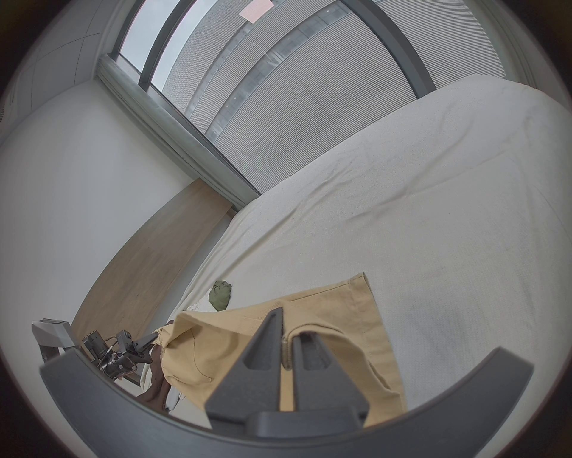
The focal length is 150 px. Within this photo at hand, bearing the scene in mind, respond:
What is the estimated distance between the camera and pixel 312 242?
1.064 ft

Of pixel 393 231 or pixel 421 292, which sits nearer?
pixel 421 292

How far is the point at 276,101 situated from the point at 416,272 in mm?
1079

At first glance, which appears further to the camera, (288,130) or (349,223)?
(288,130)

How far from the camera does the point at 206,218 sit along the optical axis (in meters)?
1.12

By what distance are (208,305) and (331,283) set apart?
0.35 meters

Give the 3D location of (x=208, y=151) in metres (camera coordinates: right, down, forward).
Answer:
(-0.583, -0.593, 1.021)

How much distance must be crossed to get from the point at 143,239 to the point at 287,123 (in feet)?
3.84

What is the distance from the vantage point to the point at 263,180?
120.6 cm

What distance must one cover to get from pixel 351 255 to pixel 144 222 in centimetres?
122.9

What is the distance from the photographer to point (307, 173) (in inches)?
28.79

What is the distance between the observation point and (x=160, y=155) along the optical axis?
1.04 m

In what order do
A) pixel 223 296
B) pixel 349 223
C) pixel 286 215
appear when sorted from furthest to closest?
1. pixel 286 215
2. pixel 223 296
3. pixel 349 223

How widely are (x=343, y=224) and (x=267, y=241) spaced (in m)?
0.26

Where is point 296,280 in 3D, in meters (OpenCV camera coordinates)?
(0.020, 0.092, 0.280)

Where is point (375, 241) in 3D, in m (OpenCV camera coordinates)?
(0.136, 0.017, 0.214)

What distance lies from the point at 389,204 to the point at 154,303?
1.14 m

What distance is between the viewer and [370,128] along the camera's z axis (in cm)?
59.8

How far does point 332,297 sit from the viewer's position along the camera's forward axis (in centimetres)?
20.2

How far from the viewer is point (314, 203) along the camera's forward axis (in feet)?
1.44

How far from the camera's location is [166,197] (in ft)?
3.29

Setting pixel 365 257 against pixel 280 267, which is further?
pixel 280 267

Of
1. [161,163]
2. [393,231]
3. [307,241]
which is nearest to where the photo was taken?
[393,231]
